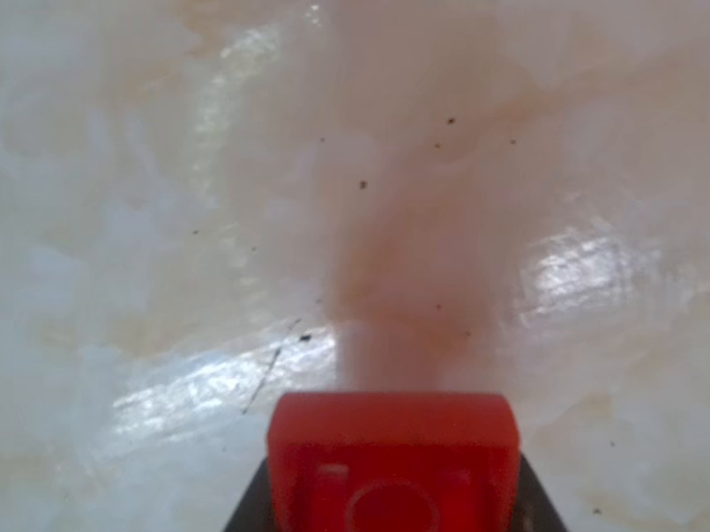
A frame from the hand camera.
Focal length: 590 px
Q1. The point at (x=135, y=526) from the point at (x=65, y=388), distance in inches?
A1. Approximately 1.4 inches

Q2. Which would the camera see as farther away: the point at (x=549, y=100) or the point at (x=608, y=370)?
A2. The point at (x=608, y=370)

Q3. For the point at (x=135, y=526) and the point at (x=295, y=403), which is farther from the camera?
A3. The point at (x=135, y=526)

